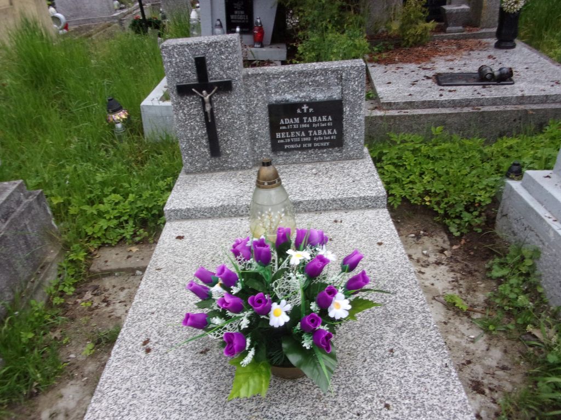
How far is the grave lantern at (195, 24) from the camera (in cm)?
450.0
